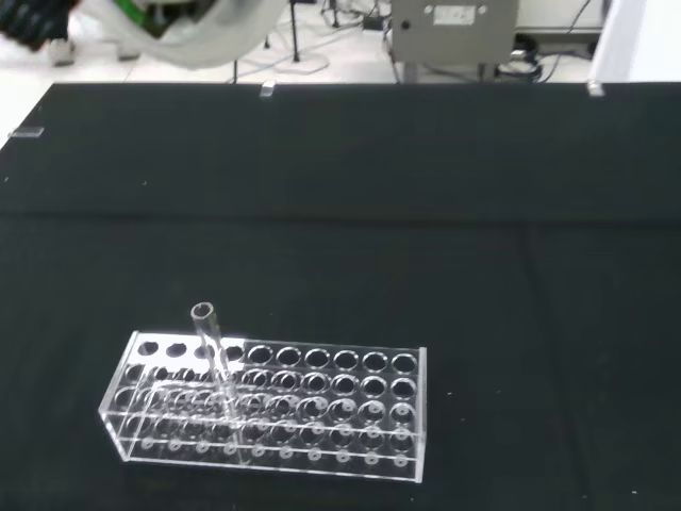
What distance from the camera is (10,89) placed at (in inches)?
99.72

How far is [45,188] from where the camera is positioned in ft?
2.733

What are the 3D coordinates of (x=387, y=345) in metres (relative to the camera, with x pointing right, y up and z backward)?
(0.043, -0.086, -0.631)

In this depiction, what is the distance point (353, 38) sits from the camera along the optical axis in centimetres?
276.8

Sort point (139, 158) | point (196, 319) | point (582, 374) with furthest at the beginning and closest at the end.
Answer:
1. point (139, 158)
2. point (582, 374)
3. point (196, 319)

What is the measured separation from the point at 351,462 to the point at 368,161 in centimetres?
44.1

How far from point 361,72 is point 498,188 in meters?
1.851

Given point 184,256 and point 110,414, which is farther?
point 184,256

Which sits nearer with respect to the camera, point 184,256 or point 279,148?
point 184,256

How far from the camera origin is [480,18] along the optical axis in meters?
2.132

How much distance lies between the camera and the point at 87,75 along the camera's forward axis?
2591mm

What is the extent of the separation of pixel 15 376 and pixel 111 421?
0.166 metres

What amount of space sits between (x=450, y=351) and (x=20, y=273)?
472mm

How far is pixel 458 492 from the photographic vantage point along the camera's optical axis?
0.521 meters

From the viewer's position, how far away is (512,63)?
2552mm

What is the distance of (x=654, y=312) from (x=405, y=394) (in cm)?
30.5

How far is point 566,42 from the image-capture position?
2.572m

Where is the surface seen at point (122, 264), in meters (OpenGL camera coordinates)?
(-0.245, -0.008, -0.725)

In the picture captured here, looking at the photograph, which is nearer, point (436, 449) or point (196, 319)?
point (196, 319)

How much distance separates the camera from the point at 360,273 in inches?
27.81

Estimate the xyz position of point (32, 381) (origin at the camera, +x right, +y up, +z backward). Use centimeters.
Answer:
(-29.0, -11.6, -61.1)

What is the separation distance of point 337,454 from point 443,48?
6.244ft

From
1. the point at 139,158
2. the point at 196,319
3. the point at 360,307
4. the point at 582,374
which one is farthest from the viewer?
the point at 139,158
